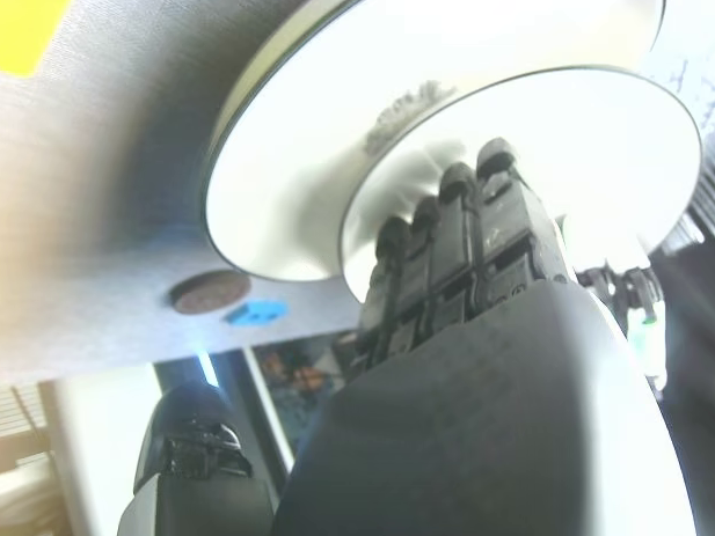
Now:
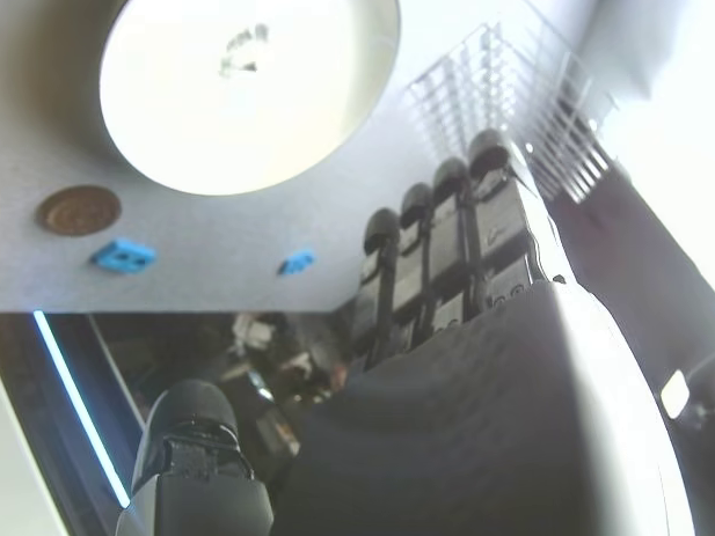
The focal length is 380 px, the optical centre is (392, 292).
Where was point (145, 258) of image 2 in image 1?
[276, 313]
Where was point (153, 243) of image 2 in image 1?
[284, 299]
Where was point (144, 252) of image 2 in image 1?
[275, 310]
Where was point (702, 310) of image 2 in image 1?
out of view
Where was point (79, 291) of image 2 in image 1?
[213, 340]
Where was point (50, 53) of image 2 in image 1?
[153, 168]
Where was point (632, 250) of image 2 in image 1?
out of view
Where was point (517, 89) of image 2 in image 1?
out of view
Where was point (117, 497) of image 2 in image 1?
hidden
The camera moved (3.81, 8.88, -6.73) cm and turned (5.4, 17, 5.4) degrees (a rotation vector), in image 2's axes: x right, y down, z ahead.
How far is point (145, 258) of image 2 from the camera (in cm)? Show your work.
Same point in image 1: (276, 313)
Lens distortion: small
Corrected for the turn = (276, 313) rotated by (-5.4, -17, -5.4) degrees = (139, 374)
Parallax in y = 374 − 258 = 116 px
Pixels from centre = 374 − 292 = 82 px
Depth = (focal length × move down − pixels from centre × move ahead) ÷ parallax = (380 × 8.88 − 82 × (-6.73)) ÷ 116 = (3374.4 − (-551.86)) ÷ 116 = 3926.26 ÷ 116 = 33.8 cm
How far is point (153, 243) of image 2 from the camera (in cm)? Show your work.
Same point in image 1: (284, 299)
Lens distortion: small
Corrected for the turn = (284, 299) rotated by (-5.4, -17, -5.4) degrees = (148, 357)
Parallax in y = 357 − 243 = 114 px
Pixels from centre = 357 − 292 = 65 px
Depth = (focal length × move down − pixels from centre × move ahead) ÷ parallax = (380 × 8.88 − 65 × (-6.73)) ÷ 114 = (3374.4 − (-437.45)) ÷ 114 = 3811.85 ÷ 114 = 33.4 cm
